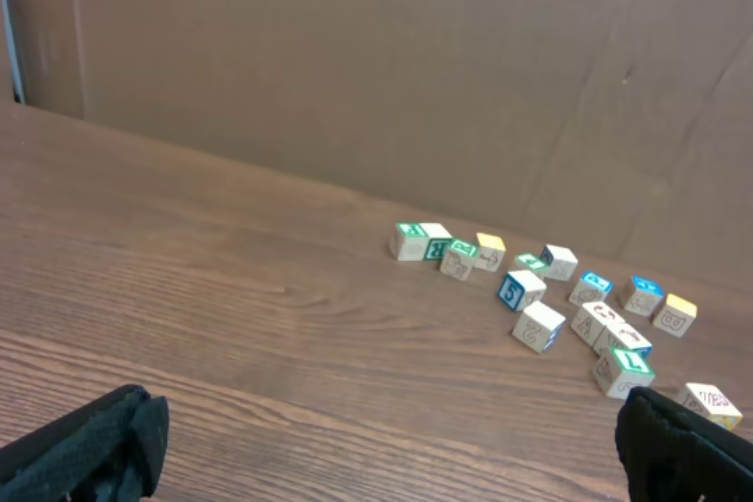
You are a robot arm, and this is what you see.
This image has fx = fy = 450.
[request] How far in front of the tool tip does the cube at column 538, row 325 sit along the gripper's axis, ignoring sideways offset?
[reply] 258 mm in the pointing direction.
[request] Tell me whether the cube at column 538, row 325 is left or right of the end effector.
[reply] Right for the cube at column 538, row 325.
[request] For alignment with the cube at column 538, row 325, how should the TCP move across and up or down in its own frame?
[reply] Move 144 mm to the right and 160 mm down.
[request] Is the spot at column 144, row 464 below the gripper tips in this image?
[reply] Yes.
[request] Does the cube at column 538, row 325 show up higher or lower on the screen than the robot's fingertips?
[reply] In the photo, the cube at column 538, row 325 appears higher than the robot's fingertips.
